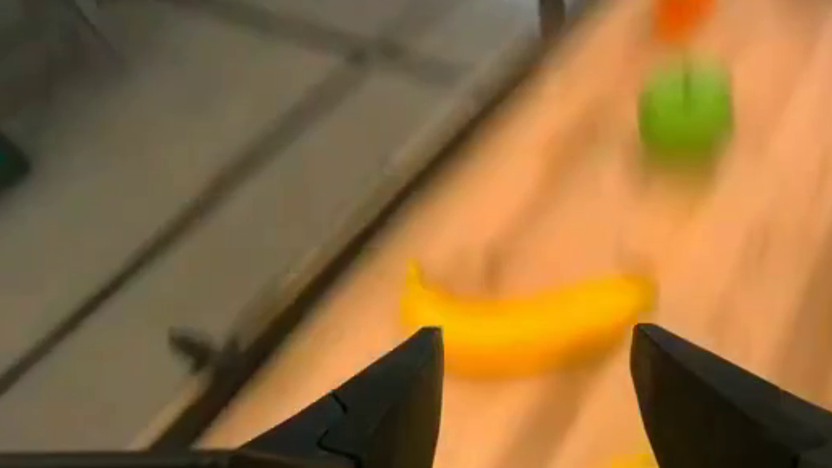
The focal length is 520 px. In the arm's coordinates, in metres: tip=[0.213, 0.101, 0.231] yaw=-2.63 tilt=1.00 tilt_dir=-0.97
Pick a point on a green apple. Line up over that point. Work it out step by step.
Green apple: at (684, 98)
Going straight down, the gripper lands: below the image
Error right in the image: about 0.124 m
Error up in the image: about 0.307 m
Image right, in the arm's axes = (cos(yaw), sin(yaw)) = (cos(-2.63), sin(-2.63)) = (-0.872, -0.490)
Image up, in the arm's axes = (-sin(yaw), cos(yaw)) = (0.490, -0.872)
Move = error right * image right + error up * image up = 0.124 * (-0.872, -0.490) + 0.307 * (0.490, -0.872) = (0.042, -0.328) m
New position = tip + move = (0.213, 0.101) + (0.042, -0.328) = (0.255, -0.227) m
Distance to move = sqrt(0.042^2 + (-0.328)^2) = 0.331 m
Lined up to begin with (within 0.02 m)? 0.331 >= 0.02, so no
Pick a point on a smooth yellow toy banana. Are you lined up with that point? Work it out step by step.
Smooth yellow toy banana: at (512, 336)
Going straight down, the gripper lands: below the image
Error right in the image: about -0.026 m
Error up in the image: about 0.123 m
Image right, in the arm's axes = (cos(yaw), sin(yaw)) = (cos(-2.63), sin(-2.63)) = (-0.872, -0.490)
Image up, in the arm's axes = (-sin(yaw), cos(yaw)) = (0.490, -0.872)
Move = error right * image right + error up * image up = -0.026 * (-0.872, -0.490) + 0.123 * (0.490, -0.872) = (0.083, -0.095) m
New position = tip + move = (0.213, 0.101) + (0.083, -0.095) = (0.296, 0.006) m
Distance to move = sqrt(0.083^2 + (-0.095)^2) = 0.126 m
Lined up (within 0.02 m)? 0.126 >= 0.02, so no
